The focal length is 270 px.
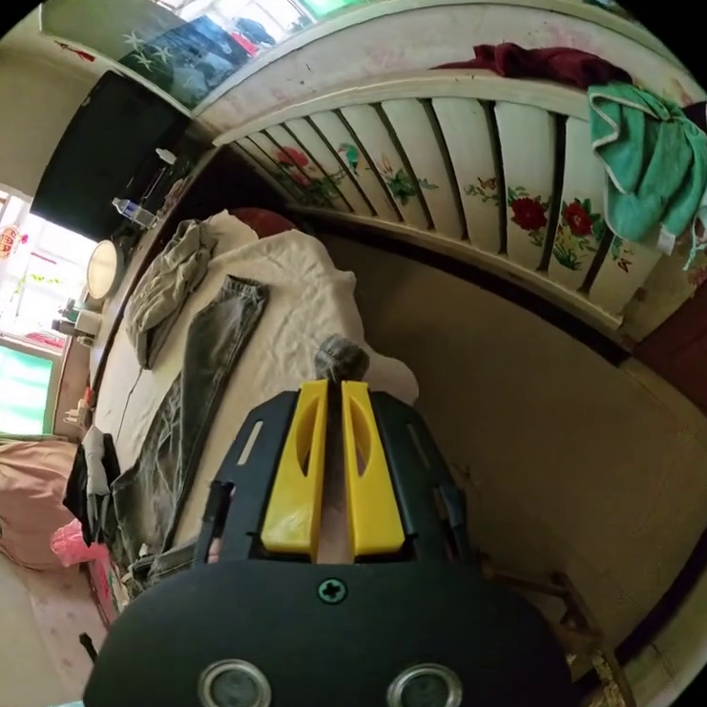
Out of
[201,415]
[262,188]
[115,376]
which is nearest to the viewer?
[201,415]

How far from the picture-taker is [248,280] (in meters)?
0.55

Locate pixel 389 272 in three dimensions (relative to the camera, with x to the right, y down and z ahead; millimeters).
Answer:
(216, -477, 1543)

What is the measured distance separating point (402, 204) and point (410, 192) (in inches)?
4.01

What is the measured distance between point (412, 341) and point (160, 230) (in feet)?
4.63

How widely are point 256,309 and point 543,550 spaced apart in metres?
1.41

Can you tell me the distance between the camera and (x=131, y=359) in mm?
835

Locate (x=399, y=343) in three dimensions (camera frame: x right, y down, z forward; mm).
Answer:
(241, -57, 1402)

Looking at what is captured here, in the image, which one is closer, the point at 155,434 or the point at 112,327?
the point at 155,434

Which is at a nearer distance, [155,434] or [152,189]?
[155,434]

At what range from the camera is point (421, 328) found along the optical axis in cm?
137.4

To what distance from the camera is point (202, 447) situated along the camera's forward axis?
473 millimetres

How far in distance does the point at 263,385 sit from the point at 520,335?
3.911ft

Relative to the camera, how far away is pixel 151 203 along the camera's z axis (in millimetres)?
1123

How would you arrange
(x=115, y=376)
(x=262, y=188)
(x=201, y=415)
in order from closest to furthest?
1. (x=201, y=415)
2. (x=115, y=376)
3. (x=262, y=188)

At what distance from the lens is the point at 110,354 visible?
1055 mm

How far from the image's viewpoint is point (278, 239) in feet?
1.74

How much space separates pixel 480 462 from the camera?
1.07 metres

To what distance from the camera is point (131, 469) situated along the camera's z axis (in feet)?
1.94

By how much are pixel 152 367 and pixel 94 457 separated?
45.5 cm

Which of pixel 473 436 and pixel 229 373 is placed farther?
pixel 473 436

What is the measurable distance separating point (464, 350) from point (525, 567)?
105.4 centimetres

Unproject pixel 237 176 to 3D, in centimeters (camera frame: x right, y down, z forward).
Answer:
(-62.0, -101.3, 124.7)
